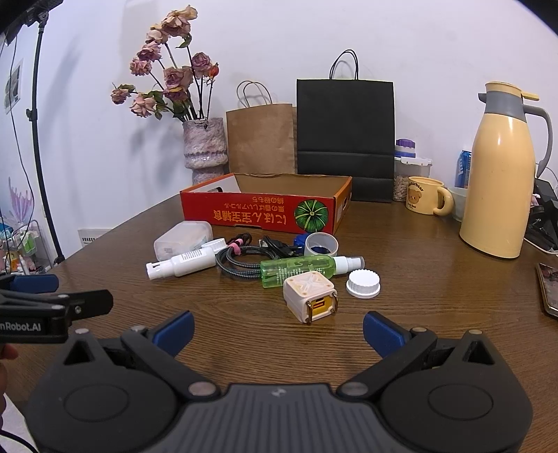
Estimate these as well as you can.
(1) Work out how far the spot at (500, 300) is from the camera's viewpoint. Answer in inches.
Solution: 9.6
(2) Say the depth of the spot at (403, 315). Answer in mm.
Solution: 250
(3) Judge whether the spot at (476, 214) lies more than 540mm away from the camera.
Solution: no
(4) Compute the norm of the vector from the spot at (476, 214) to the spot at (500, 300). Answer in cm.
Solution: 18.1
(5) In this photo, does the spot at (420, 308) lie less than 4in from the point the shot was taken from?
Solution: no
